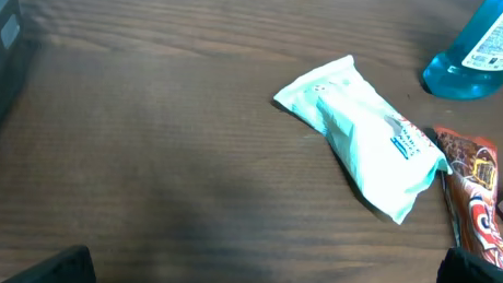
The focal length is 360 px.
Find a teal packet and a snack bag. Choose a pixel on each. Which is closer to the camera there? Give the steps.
Teal packet: pixel (390, 156), depth ≈ 22.9 cm
Snack bag: pixel (471, 152), depth ≈ 25.3 cm
Compare the depths: 22.9 < 25.3
Answer: teal packet
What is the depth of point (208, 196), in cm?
22.2
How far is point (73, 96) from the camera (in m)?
0.244
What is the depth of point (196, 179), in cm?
22.7
